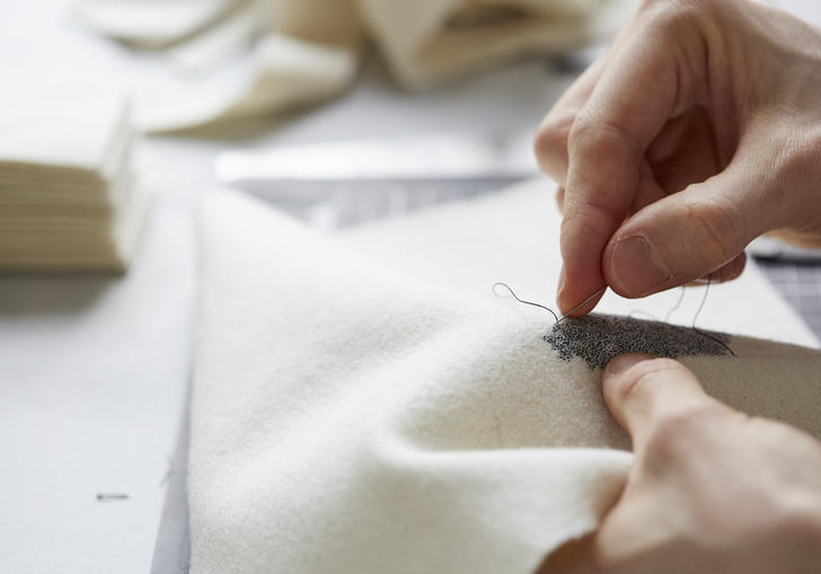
Estimate the distance between the camera and the sewing needle seen at 581,305. 33.2 cm
